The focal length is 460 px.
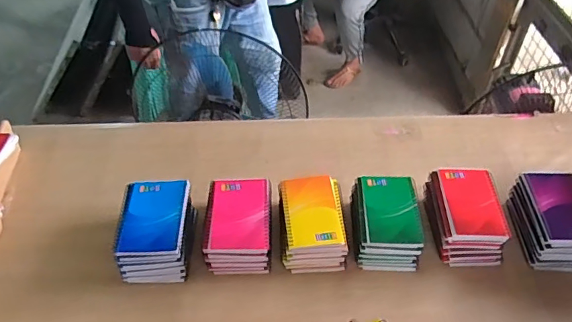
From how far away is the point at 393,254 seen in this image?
680 millimetres

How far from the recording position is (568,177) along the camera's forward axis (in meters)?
0.731

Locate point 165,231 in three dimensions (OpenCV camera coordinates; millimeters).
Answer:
(-172, 102, 667)

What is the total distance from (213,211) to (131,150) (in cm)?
26.2

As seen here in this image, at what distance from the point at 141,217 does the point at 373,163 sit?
1.390 ft

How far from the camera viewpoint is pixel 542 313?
645mm

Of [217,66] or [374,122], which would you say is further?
[217,66]

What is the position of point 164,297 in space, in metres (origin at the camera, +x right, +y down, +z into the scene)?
(-0.174, 0.197, 0.662)

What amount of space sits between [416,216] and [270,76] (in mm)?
1346

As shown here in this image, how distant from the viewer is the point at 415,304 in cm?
65.5

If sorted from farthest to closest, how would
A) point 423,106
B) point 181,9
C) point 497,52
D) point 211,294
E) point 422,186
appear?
1. point 423,106
2. point 497,52
3. point 181,9
4. point 422,186
5. point 211,294

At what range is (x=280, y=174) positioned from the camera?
857 mm

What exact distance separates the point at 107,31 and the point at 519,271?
220.5 centimetres

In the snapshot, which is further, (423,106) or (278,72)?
(423,106)

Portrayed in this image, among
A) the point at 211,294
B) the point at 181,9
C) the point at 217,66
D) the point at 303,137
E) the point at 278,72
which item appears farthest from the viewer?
the point at 278,72

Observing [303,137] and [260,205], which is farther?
[303,137]

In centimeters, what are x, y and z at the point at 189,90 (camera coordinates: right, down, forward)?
(-32.4, -23.6, 159.3)

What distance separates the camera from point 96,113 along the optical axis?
2722 millimetres

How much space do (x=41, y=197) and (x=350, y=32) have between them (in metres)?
1.941

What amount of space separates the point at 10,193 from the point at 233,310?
0.455 m

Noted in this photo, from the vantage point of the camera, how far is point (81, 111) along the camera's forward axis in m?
2.702

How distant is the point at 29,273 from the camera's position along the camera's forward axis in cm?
69.5

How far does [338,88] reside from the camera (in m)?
2.834
